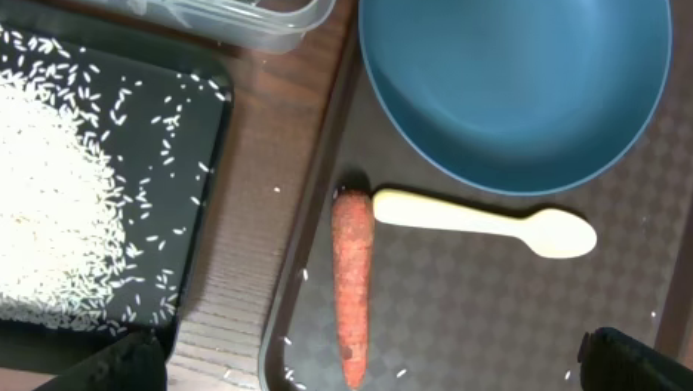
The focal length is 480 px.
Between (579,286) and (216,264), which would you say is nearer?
(216,264)

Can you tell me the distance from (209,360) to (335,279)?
3.81 inches

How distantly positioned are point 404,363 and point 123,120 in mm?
237

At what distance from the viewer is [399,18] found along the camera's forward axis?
311 millimetres

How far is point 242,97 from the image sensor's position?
1.003 ft

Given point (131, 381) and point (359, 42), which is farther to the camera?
point (359, 42)

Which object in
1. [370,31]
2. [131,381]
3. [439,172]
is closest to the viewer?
[131,381]

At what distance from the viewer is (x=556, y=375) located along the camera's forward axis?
343 mm

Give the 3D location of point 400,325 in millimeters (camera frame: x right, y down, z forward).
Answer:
(37, 87, 324)

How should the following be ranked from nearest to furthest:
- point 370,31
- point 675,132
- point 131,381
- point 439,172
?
1. point 131,381
2. point 370,31
3. point 439,172
4. point 675,132

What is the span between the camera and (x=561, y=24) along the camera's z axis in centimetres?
33.0

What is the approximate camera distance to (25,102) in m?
0.285

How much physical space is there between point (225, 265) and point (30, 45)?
172mm

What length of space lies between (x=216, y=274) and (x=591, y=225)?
0.864 ft

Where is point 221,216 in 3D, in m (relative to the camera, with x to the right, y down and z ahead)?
(-0.079, 0.013, 0.308)

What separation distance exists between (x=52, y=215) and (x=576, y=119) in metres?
0.339

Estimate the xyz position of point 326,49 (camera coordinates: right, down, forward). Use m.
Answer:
(-0.013, -0.095, 0.312)

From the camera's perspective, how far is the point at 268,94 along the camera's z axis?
0.308 metres

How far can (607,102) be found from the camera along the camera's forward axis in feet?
1.027

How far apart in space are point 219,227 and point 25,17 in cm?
16.4

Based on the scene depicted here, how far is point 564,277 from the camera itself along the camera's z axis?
340mm

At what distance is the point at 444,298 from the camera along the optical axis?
32.8 cm
